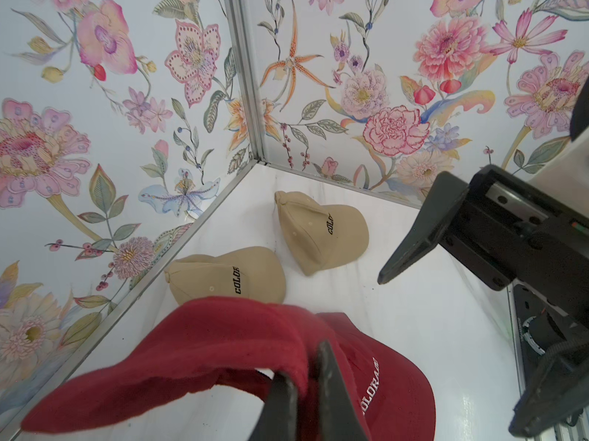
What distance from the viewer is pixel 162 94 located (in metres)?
0.522

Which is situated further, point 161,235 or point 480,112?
point 161,235

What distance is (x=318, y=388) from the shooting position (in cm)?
7.5

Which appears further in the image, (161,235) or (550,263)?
(161,235)

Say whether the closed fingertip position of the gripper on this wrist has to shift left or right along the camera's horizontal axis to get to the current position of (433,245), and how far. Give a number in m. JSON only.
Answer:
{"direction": "right", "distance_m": 0.087}

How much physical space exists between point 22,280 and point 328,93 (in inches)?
26.84

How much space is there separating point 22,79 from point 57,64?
0.048m

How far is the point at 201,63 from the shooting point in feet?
1.900

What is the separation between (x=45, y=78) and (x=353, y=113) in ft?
1.912

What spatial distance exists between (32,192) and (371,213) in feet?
2.124

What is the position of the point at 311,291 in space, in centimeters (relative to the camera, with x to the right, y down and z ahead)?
(3.7, 14.0, 52.3)

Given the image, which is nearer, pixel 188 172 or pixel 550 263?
pixel 550 263

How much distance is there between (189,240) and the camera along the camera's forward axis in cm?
64.3

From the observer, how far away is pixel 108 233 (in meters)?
0.502

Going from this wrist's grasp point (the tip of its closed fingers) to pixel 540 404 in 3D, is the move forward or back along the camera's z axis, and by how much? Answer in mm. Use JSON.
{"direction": "forward", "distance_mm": 29}

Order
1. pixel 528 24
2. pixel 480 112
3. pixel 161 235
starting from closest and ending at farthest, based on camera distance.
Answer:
pixel 528 24
pixel 480 112
pixel 161 235

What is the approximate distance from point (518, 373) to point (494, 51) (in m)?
0.550

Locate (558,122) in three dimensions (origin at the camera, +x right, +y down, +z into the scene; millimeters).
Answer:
(537, -187, 466)

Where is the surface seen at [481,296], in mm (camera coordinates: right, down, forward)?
(389, 147, 494)

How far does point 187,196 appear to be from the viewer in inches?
26.23

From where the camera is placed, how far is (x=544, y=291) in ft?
0.462

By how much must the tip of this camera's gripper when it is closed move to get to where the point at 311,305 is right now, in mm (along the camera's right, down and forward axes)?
(31, 113, 408)

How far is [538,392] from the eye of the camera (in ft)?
0.438

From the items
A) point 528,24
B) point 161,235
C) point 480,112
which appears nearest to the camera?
point 528,24

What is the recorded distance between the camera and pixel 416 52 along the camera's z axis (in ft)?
1.640

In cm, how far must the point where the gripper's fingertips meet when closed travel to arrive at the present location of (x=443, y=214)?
11.5

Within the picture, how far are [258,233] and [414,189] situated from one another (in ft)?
1.526
